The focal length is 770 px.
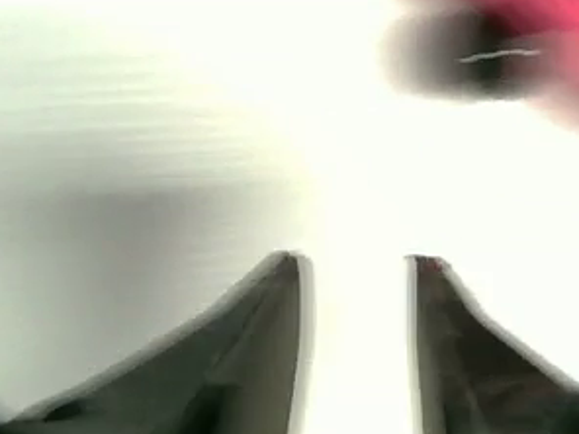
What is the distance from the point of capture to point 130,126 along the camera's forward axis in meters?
0.237

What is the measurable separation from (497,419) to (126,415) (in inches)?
1.38

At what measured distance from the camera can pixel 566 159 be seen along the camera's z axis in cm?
29.3

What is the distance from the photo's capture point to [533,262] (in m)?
0.305

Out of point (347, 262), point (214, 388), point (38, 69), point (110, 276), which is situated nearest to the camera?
point (214, 388)

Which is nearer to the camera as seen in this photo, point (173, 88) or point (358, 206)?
point (173, 88)

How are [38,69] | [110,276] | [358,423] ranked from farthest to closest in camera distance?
[358,423], [110,276], [38,69]

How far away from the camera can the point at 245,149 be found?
251 mm

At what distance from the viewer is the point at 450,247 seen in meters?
0.289

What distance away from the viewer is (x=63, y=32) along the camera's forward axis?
22.3 cm

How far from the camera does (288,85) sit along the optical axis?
248 mm

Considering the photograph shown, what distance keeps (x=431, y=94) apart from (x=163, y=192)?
0.319 feet

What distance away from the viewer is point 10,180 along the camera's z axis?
232 mm

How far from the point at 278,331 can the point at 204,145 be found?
0.445 feet

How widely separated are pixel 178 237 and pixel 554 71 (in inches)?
5.91

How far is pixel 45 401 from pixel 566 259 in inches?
7.99

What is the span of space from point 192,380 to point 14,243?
0.166 meters

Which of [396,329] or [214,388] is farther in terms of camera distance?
[396,329]

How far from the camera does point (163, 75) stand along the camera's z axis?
0.235m

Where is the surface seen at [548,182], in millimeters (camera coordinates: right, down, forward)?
(103, -13, 294)

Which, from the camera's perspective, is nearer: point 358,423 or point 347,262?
point 347,262

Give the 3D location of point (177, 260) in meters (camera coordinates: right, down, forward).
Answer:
(-0.035, 0.014, 0.256)

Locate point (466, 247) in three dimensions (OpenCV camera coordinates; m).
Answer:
(0.068, 0.012, 0.291)
